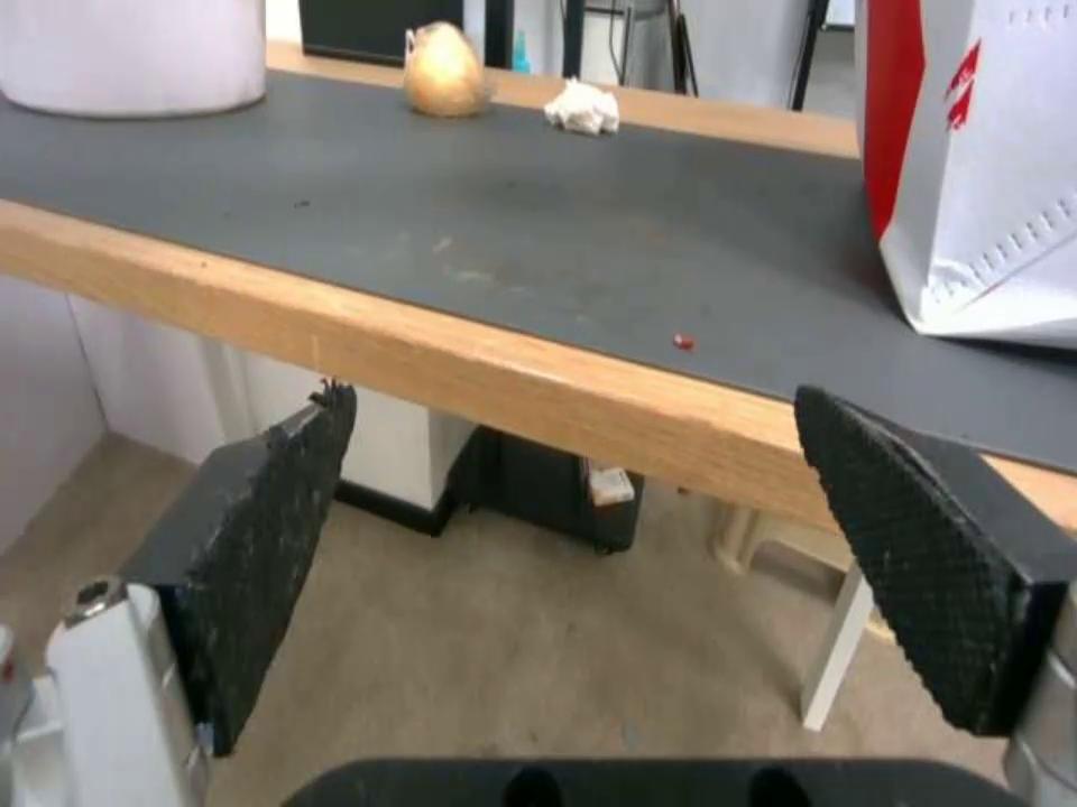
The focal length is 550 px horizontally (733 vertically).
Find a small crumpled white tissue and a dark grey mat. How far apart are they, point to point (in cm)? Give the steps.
Small crumpled white tissue: at (581, 110), depth ≈ 50.0 cm
Dark grey mat: at (470, 212), depth ≈ 33.0 cm
Difference across the image ≈ 13.9 cm
Depth difference = 50.0 - 33.0 = 17.0 cm
Distance = √(difference across the image² + depth difference²) = √(13.9² + 17.0²) = 22.0 cm
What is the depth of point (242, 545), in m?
0.087
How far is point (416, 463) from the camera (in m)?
1.227
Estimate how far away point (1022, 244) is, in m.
0.217
